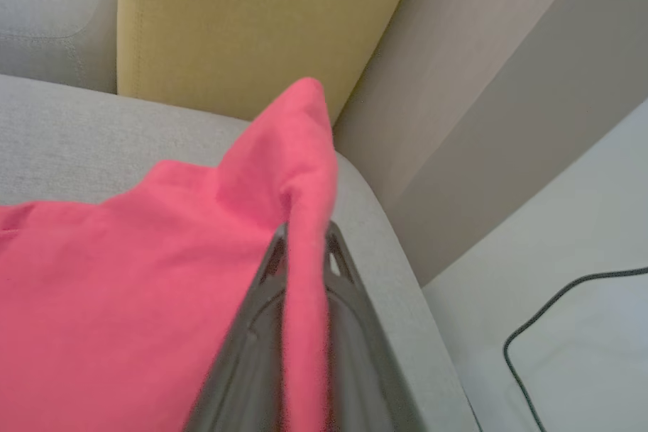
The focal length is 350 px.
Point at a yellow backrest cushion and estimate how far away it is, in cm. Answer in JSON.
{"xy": [260, 0], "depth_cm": 36.4}
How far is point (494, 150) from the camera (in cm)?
40.8
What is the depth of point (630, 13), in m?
0.301
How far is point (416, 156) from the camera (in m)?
0.413
